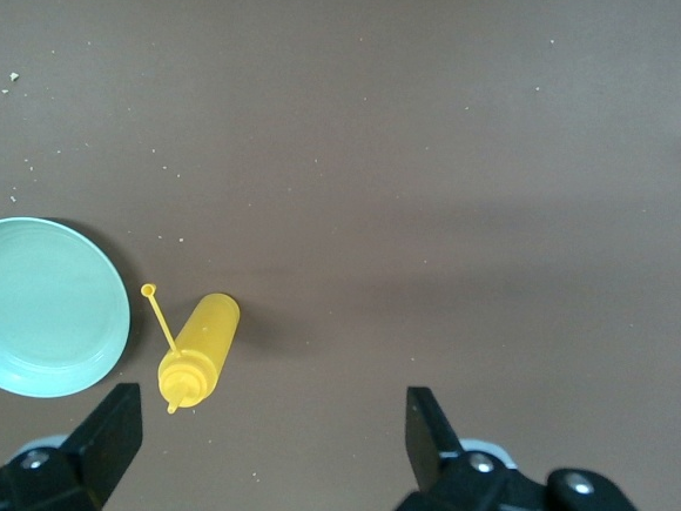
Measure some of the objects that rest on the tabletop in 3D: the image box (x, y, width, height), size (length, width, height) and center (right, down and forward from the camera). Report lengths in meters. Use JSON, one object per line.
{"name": "yellow squeeze bottle", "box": [141, 283, 99, 130], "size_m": [0.093, 0.043, 0.160], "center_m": [-0.144, 0.065, 0.411]}

